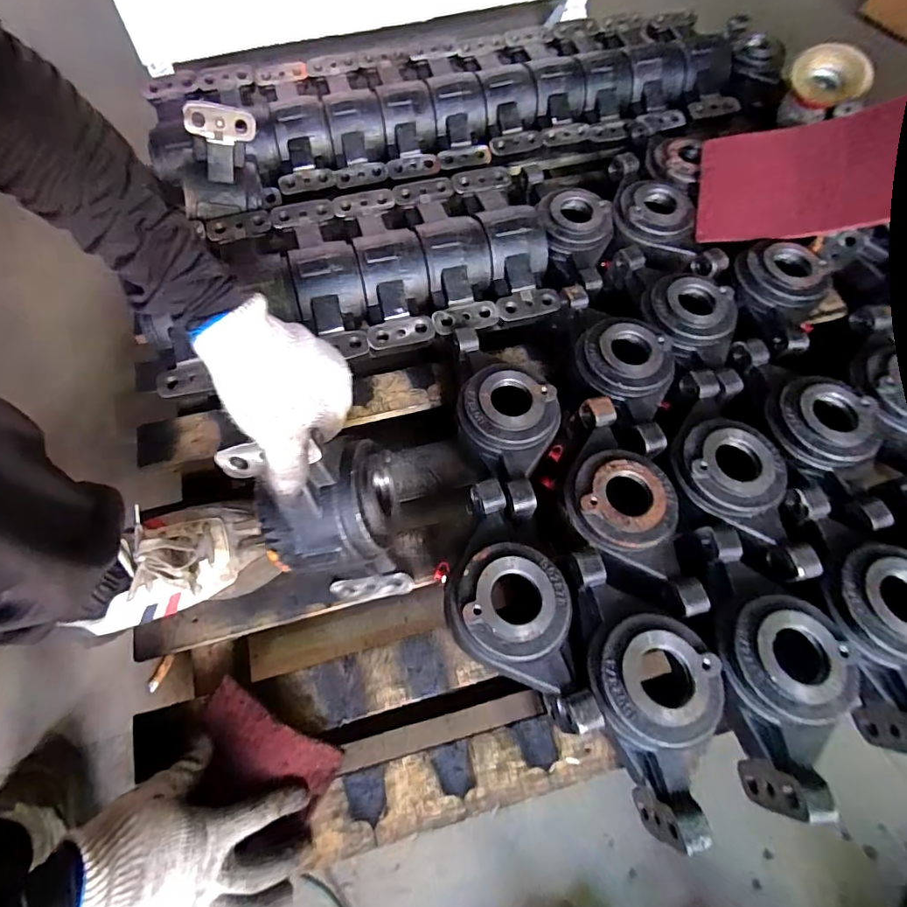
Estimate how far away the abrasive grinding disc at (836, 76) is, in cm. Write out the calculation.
Edge pixels: (787, 75), (874, 75)
Actual size ~ 11.5 cm
Size in the image = 874 - 787 = 87 px
Focal length ~ 500 px
Distance from the camera = focal length * actual size / size in the image = 500 * 11.5 / 87 = 66.1 cm
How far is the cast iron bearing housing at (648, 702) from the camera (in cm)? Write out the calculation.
Edge pixels: (632, 568), (691, 854)
Actual size ~ 25.6 cm
Size in the image = sqrt((691 - 632)**2 + (854 - 568)**2) = 292 px
Distance from the camera = focal length * actual size / size in the image = 500 * 25.6 / 292 = 43.8 cm
